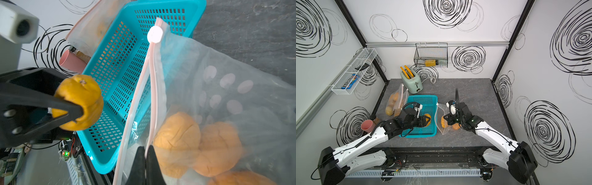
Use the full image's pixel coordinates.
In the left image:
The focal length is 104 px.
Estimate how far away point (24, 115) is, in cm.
12.7
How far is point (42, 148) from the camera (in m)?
0.516
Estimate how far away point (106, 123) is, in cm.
29.9
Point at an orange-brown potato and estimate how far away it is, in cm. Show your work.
Pixel: (80, 102)
Opposite edges: (75, 75), (84, 129)
Apparent span = √((84 − 75)² + (129 − 75)²) = 55 px
Physical span ≈ 6.9 cm
Depth = focal length × physical span ÷ apparent span = 104 × 6.9 ÷ 55 = 13.0 cm
